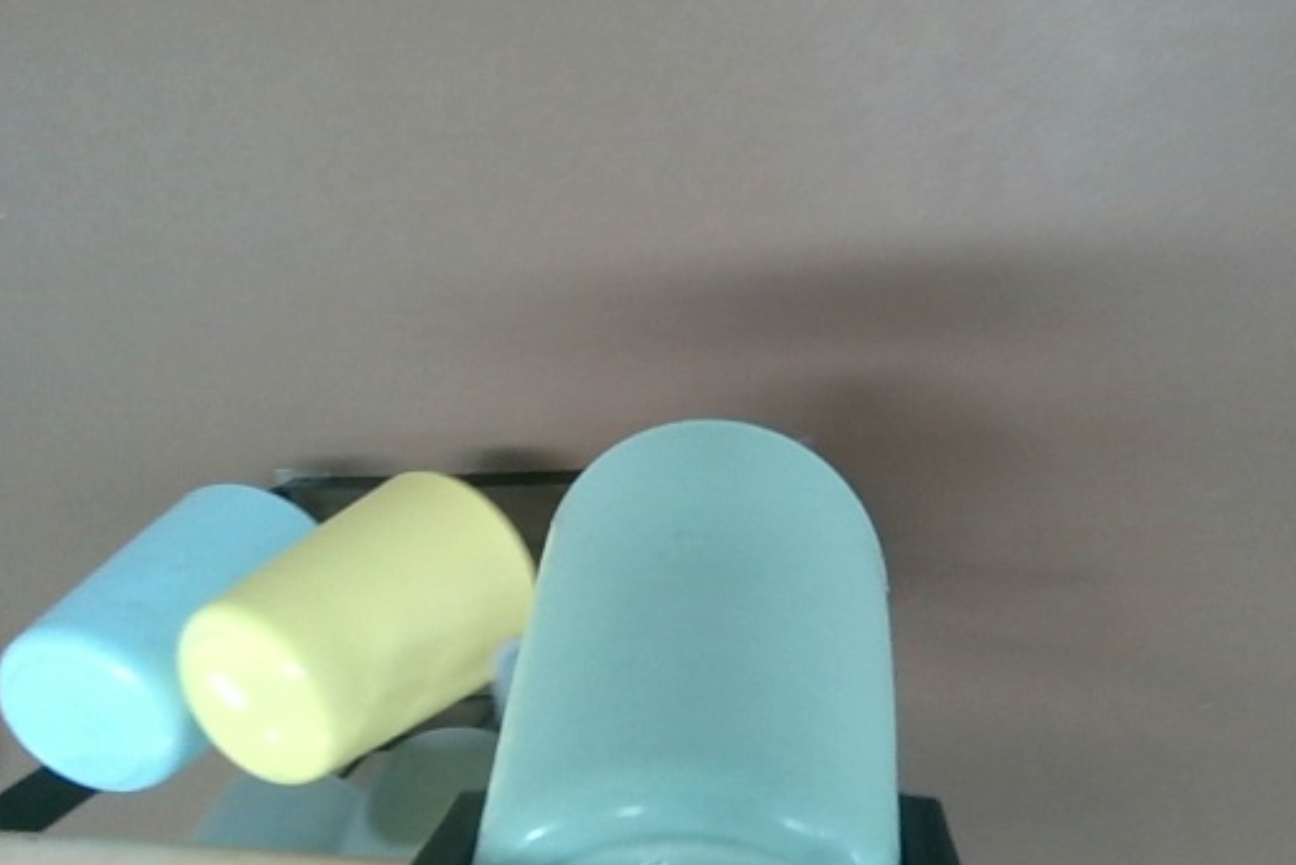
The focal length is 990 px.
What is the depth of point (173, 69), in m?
0.38
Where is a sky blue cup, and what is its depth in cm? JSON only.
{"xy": [688, 863], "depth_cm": 11.4}
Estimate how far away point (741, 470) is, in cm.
17.1
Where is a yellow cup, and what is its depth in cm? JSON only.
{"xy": [376, 620], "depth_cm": 28.5}
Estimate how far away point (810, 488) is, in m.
0.17
